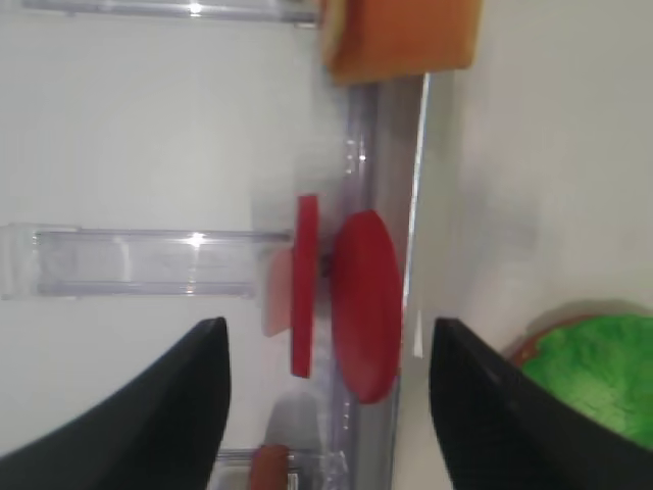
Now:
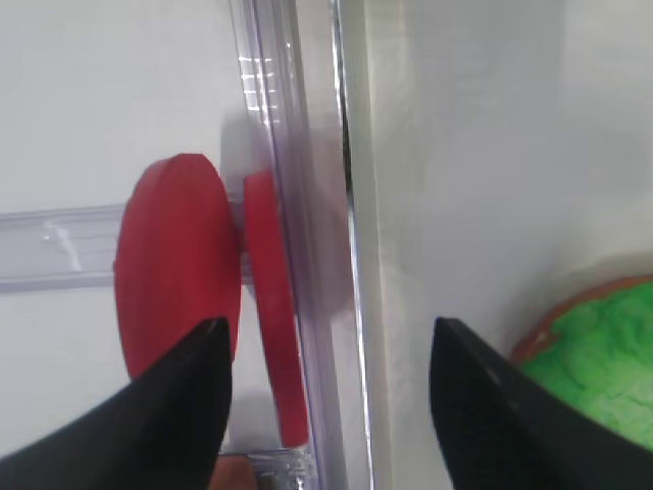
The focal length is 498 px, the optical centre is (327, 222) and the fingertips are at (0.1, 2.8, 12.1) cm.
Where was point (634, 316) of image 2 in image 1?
[590, 340]
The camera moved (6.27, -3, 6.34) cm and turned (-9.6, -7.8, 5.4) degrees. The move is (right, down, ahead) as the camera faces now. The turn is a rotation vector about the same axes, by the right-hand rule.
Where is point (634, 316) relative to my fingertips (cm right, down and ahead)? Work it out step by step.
In image 1: (590, 340)
Lens distortion: small
Corrected for the turn = (590, 340) rotated by (9.6, 7.8, -5.4) degrees = (684, 231)
Shift in y = 231 - 316 = -85 px
Pixels from centre = 231 - 222 = 9 px
Depth = (focal length * move down - pixels from centre * move ahead) / shift = (498 * (-3) - 9 * 6.34) / (-85) = (-1494 - 57.06) / (-85) = -1551.06 / (-85) = 18.2 cm
Right of the camera = (x - centre x) * depth / focal length = (634 - 327) * 18.2 / 498 = 11.2 cm
Down from the camera = (y - centre y) * depth / focal length = (316 - 222) * 18.2 / 498 = 3.4 cm
Offset = (right, down, depth) - fingertips = (11.2, 3.4, 18.2) - (0.1, 2.8, 12.1) = (11.1, 0.6, 6.1) cm
Between the fingers? no
